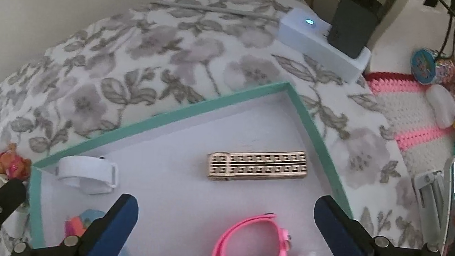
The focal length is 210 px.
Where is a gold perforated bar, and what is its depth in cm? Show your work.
Location: (257, 165)
Endpoints: (207, 166), (306, 165)
Size in the image = sqrt((306 - 207)**2 + (166 - 165)**2) = 99 px
Real size ~ 8.0 cm
Depth = focal length * real size / size in the image = 210 * 8.0 / 99 = 17.0 cm
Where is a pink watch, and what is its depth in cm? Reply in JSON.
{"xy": [248, 249], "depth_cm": 14.9}
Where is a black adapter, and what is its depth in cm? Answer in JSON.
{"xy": [354, 25], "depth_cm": 15.7}
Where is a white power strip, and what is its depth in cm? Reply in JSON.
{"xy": [321, 42], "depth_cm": 20.3}
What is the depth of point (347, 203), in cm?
13.3
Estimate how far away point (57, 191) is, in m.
0.178
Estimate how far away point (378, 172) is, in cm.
16.7
